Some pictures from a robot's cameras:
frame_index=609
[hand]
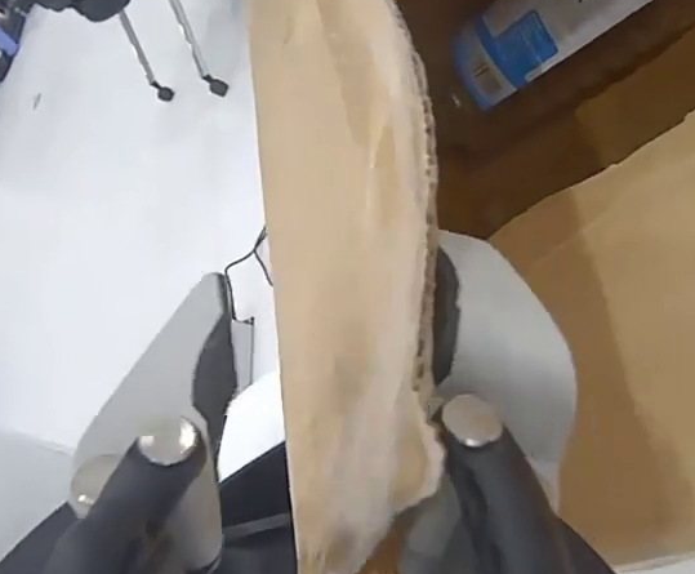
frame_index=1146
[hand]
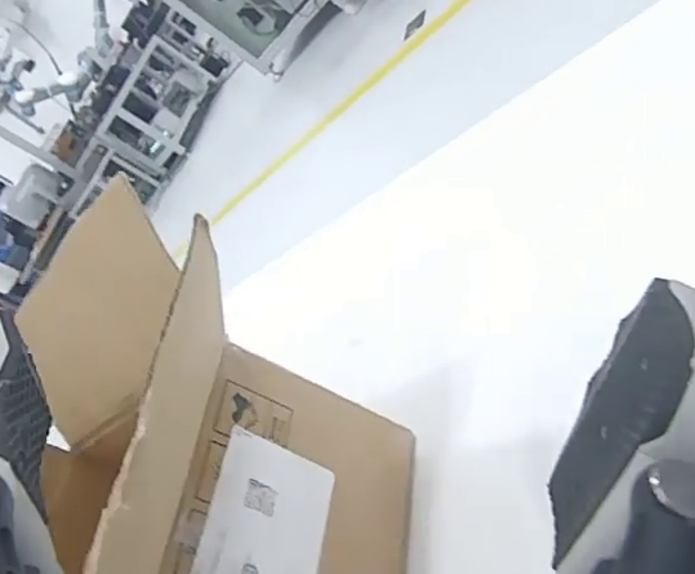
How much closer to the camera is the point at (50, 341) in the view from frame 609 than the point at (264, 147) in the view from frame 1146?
0.97 m
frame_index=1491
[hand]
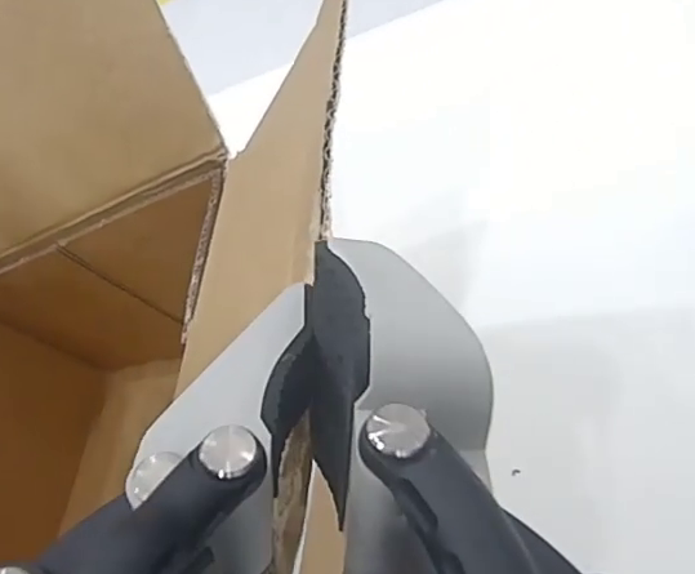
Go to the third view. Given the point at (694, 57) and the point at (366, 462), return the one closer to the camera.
the point at (366, 462)
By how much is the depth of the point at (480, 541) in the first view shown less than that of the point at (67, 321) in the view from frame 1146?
0.39 m
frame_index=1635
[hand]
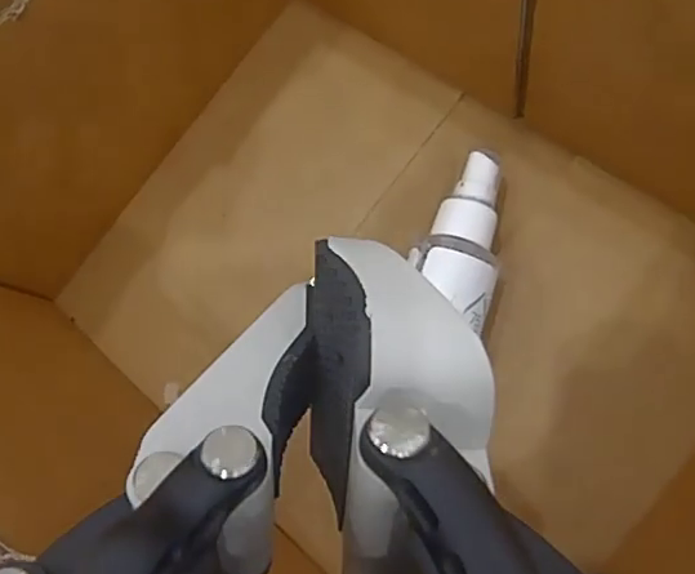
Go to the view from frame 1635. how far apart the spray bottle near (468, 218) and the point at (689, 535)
0.14 m
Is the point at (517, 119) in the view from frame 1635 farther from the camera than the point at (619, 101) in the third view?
no
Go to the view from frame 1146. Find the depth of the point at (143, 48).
5.25 m
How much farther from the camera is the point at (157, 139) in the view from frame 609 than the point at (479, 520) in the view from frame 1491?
2.28 m
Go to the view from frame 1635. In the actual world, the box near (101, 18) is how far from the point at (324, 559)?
0.25 m
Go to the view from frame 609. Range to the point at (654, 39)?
0.31 m
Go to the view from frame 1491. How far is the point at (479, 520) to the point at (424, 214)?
0.35 m
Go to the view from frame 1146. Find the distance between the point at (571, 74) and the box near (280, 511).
0.39 m
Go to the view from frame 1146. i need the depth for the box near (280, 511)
0.35 m
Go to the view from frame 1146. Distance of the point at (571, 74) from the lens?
0.48 m
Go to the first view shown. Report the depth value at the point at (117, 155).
2.58 m
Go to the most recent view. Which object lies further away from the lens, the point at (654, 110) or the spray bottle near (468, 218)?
the spray bottle near (468, 218)
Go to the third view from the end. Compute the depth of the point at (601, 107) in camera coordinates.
0.44 m
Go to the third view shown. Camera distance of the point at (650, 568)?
0.25 m
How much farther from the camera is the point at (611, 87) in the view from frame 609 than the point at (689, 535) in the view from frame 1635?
0.13 m
